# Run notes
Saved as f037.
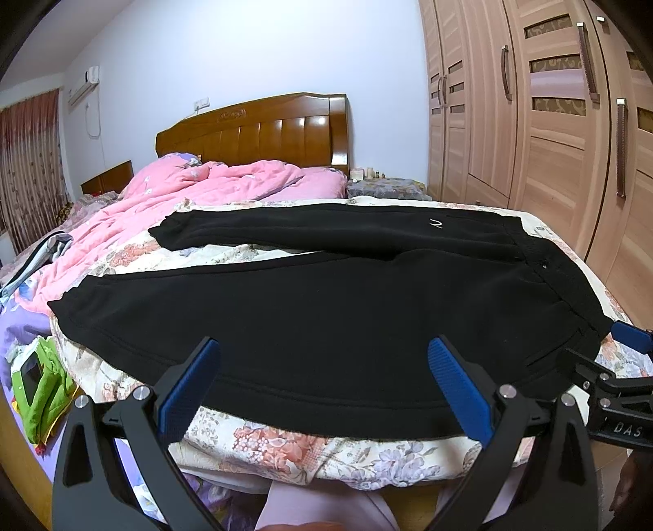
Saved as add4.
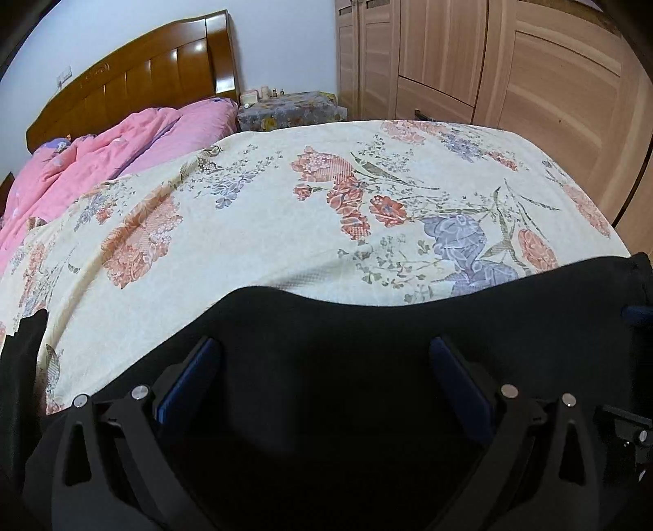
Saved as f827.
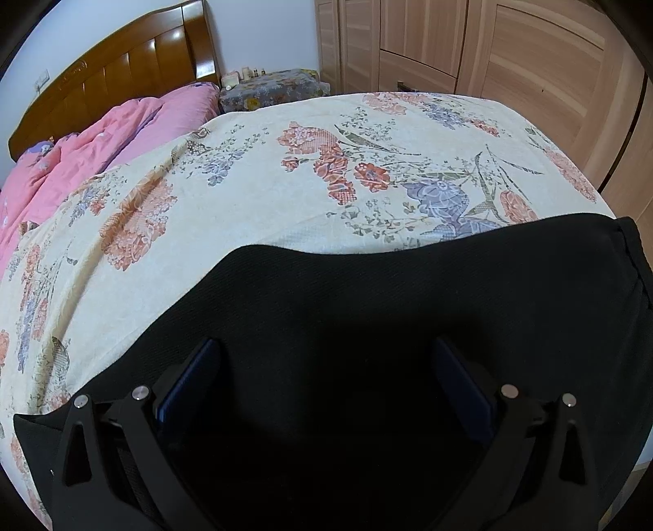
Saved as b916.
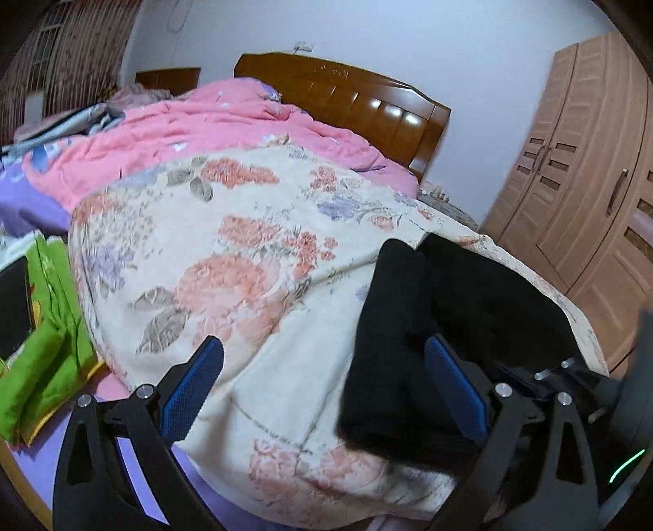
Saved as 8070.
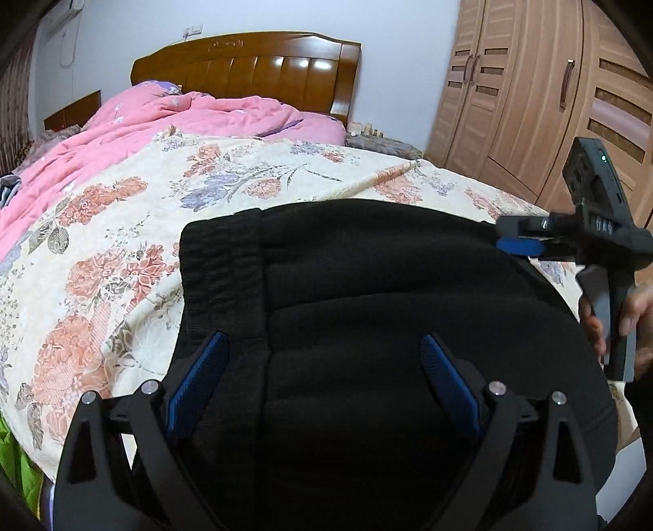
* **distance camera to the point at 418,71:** 121.4 centimetres
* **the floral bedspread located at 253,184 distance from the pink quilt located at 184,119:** 80.9 centimetres
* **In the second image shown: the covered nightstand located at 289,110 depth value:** 103.5 centimetres
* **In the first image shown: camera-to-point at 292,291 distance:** 30.7 centimetres
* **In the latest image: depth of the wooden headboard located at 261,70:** 118.2 centimetres
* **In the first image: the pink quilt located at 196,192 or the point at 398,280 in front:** the point at 398,280
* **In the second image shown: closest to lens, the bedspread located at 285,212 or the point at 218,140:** the bedspread located at 285,212
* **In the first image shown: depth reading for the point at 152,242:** 51.3 centimetres
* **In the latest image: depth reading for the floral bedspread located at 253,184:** 29.8 centimetres
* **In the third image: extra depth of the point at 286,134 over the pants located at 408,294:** 12.3 centimetres
